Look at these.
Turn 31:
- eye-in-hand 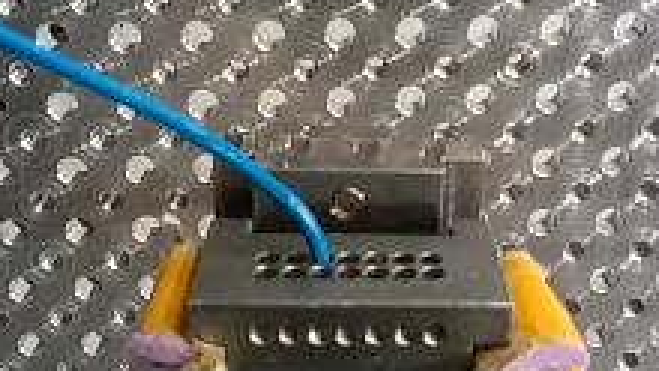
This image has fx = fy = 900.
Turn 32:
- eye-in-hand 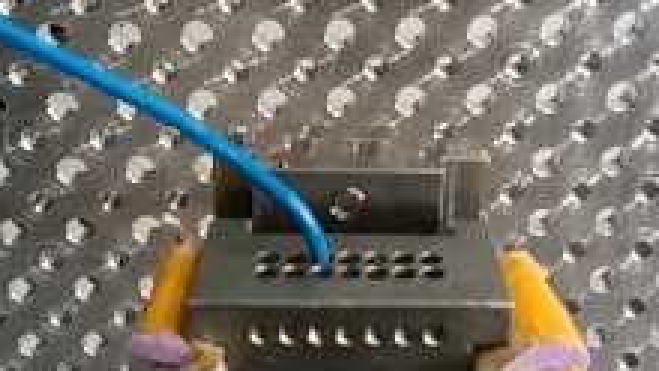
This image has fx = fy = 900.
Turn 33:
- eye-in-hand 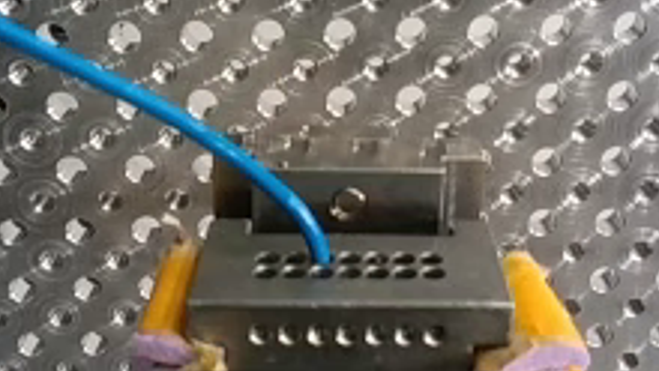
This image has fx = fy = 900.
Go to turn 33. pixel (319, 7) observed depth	24.6 cm
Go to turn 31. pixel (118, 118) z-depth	25.9 cm
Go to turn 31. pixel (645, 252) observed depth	27.6 cm
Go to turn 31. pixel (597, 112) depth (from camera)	25.8 cm
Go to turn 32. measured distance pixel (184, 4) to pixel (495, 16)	8.6 cm
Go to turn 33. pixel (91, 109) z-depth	25.8 cm
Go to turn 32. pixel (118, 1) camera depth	24.6 cm
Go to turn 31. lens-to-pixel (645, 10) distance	24.5 cm
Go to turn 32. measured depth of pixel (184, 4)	24.6 cm
